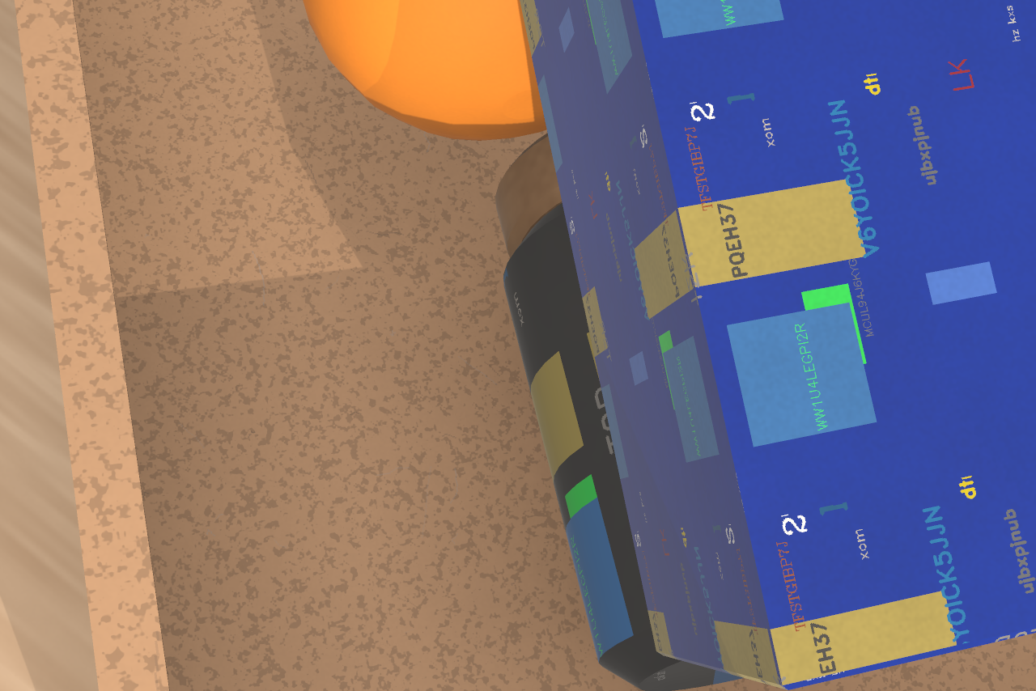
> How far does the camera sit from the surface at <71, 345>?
17.7 centimetres
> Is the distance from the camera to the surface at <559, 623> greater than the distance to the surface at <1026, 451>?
Yes
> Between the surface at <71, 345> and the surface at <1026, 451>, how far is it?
11.6 centimetres
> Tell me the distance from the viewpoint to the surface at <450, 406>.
31.0 centimetres
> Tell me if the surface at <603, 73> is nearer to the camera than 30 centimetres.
Yes
